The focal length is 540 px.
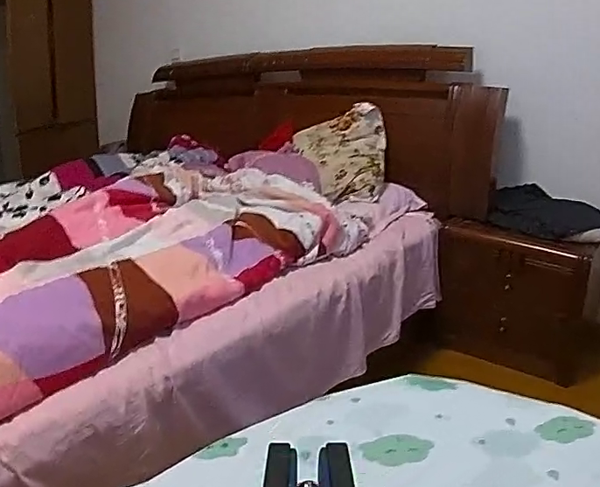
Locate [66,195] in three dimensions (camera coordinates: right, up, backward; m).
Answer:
(-0.881, 0.203, -1.913)

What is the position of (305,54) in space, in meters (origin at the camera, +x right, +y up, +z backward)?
(0.024, 0.825, -2.245)

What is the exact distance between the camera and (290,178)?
1791mm

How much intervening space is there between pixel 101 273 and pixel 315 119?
4.299ft

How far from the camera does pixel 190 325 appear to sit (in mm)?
1090

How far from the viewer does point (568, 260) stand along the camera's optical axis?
150.2cm

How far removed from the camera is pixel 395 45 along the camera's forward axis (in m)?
2.026

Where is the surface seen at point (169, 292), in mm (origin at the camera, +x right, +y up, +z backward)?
(-272, -98, -1096)

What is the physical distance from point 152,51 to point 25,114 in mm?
887

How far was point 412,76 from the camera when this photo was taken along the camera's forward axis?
6.477 ft

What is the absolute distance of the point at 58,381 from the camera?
0.838 metres

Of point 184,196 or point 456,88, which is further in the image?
point 456,88

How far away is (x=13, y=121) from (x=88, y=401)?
2730 millimetres

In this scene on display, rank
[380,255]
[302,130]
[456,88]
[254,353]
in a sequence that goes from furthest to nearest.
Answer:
[302,130] > [456,88] > [380,255] > [254,353]

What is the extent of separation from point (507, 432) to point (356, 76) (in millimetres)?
1835

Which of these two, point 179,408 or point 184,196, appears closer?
point 179,408

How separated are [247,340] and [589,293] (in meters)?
1.113

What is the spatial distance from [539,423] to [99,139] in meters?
3.592

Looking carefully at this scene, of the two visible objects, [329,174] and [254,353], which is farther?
[329,174]

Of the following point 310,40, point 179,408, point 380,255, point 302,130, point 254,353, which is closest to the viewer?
point 179,408

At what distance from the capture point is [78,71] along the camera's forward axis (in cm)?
332.0

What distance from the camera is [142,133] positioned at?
2852mm

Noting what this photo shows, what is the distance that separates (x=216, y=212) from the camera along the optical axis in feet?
4.940
